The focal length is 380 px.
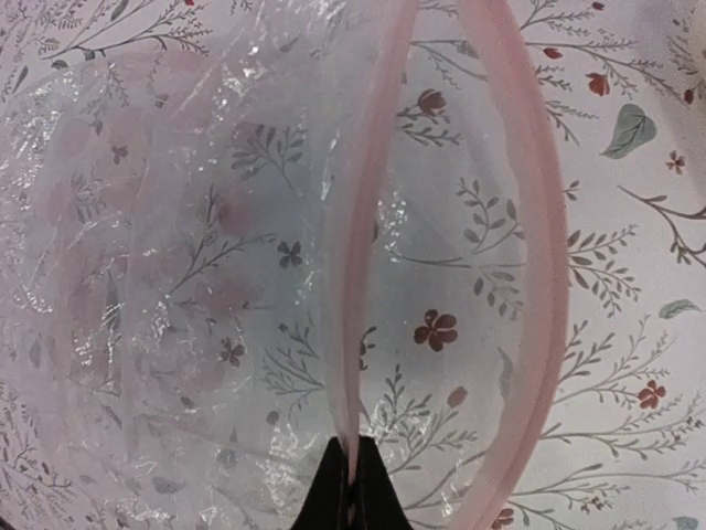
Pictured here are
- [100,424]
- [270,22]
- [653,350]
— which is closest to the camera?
[653,350]

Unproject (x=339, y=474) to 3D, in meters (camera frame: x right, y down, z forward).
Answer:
(-0.002, 0.047, 0.073)

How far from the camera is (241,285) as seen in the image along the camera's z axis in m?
0.164

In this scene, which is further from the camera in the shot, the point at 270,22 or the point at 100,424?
the point at 100,424

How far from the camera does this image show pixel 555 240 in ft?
0.437

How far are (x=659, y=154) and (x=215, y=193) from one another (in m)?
0.204

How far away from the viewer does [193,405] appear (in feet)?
0.560

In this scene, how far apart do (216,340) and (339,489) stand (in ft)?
0.381

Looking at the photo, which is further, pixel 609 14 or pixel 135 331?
pixel 135 331

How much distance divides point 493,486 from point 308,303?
115 mm

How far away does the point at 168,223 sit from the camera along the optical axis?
175 millimetres

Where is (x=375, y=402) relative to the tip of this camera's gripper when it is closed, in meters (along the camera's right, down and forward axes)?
(0.010, 0.007, 0.055)

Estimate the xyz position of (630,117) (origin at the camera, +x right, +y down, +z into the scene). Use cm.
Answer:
(12.2, -6.2, 12.4)

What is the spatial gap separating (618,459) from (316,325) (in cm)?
15.1

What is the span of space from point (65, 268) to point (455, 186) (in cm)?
23.6

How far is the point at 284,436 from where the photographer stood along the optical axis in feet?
0.519

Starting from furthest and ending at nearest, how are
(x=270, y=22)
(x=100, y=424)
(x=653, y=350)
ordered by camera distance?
(x=100, y=424)
(x=270, y=22)
(x=653, y=350)

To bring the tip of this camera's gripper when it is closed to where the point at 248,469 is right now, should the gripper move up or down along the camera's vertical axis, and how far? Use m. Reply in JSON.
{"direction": "down", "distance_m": 0.052}

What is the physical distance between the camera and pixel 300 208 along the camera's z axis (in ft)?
0.518

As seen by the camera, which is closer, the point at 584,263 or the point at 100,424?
the point at 584,263

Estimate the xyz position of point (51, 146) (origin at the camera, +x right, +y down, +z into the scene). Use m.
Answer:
(-0.219, -0.084, 0.207)

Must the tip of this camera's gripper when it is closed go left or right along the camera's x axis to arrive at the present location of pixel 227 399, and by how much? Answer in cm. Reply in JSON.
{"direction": "left", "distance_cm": 5.9}

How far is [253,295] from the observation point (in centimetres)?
16.2

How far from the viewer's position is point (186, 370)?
17.1 cm

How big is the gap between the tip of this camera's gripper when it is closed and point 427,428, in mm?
62

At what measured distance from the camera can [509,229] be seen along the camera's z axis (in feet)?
0.451

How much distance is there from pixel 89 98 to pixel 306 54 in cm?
16.1
